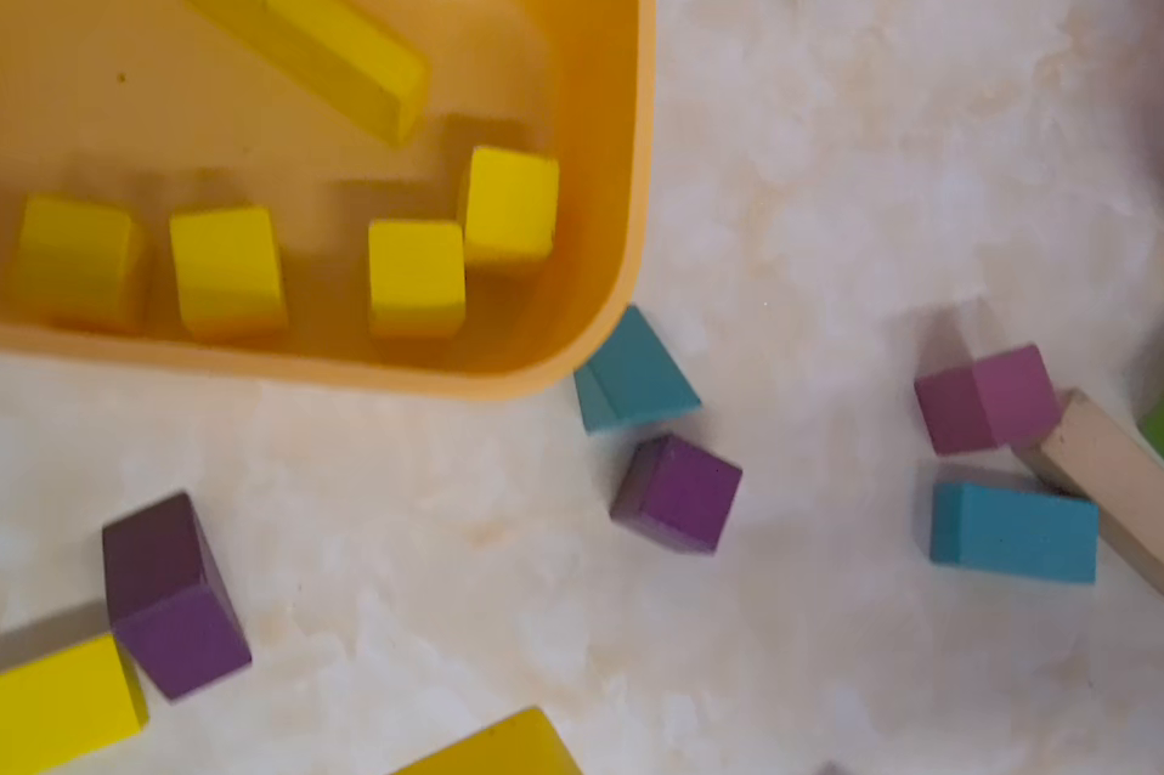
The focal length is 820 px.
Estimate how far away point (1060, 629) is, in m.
0.321
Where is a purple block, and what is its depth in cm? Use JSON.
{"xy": [163, 584], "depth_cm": 24.2}
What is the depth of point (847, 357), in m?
0.316
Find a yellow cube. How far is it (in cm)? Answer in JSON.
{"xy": [66, 706], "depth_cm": 24.4}
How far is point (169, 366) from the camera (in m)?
0.208
